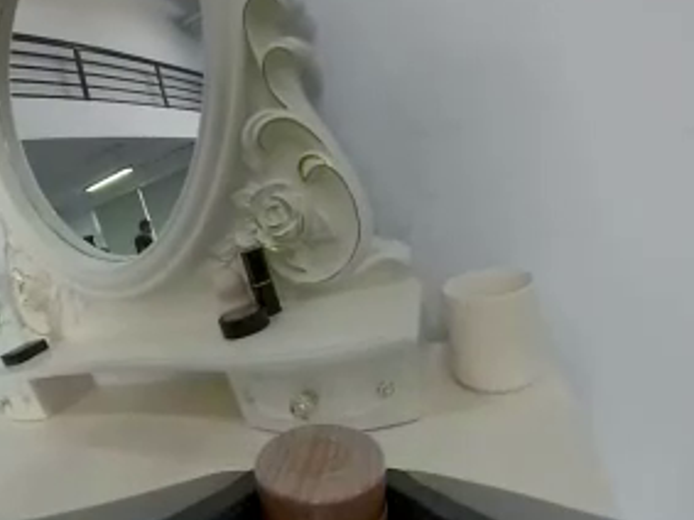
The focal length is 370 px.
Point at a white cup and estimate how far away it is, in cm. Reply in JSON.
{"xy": [489, 332], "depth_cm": 29.8}
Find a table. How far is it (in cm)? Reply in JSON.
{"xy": [33, 479], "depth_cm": 33.9}
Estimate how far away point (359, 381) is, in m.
0.296
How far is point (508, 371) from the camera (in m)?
0.302
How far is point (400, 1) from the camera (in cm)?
31.4
